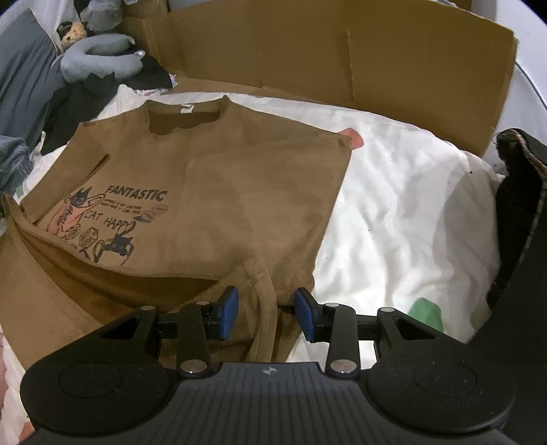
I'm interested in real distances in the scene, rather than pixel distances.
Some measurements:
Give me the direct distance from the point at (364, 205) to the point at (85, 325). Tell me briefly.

Estimated: 30.6 centimetres.

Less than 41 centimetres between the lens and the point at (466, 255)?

yes

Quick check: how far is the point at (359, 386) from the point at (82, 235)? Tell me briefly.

About 34.3 centimetres.

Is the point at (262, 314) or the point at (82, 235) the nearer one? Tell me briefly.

The point at (262, 314).

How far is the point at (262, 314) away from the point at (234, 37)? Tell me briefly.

Approximately 56.8 centimetres.

